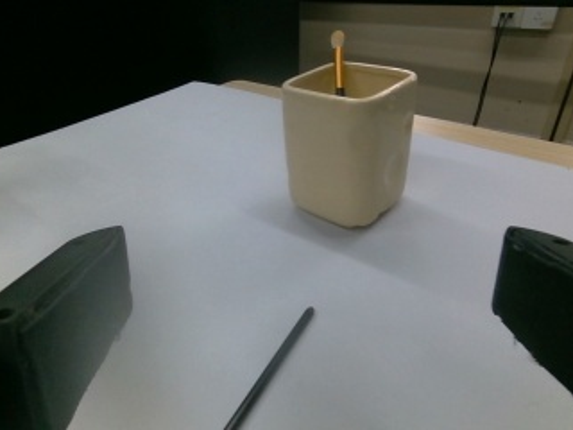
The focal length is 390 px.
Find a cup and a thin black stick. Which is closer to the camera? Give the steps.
Cup: at (348, 129), depth ≈ 26.4 cm
Thin black stick: at (271, 369), depth ≈ 21.9 cm
Depths: 21.9 < 26.4
Answer: thin black stick
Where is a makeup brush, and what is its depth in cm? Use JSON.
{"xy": [337, 38], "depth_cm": 32.6}
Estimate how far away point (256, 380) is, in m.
0.216
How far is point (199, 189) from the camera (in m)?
0.395
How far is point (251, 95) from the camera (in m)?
0.622
